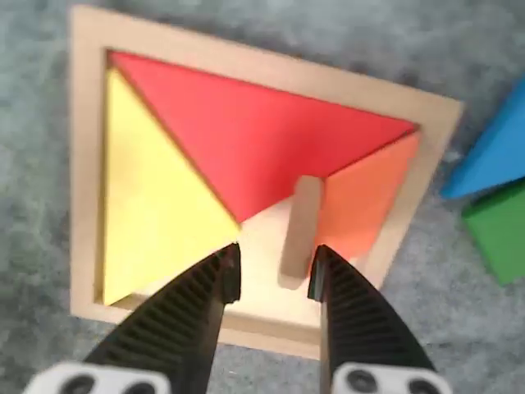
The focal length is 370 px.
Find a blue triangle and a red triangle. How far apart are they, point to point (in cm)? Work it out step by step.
Blue triangle: at (495, 163), depth ≈ 12.5 cm
Red triangle: at (252, 137), depth ≈ 12.7 cm
Difference across the image ≈ 8.1 cm
Depth difference = 12.7 - 12.5 = 0.2 cm
Straight-line distance = √(difference across the image² + depth difference²) = √(8.1² + 0.2²) = 8.1 cm
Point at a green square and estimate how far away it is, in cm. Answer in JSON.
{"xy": [495, 221], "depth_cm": 13.7}
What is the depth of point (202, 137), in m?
0.129
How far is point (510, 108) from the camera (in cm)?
11.9
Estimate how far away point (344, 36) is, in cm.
11.6
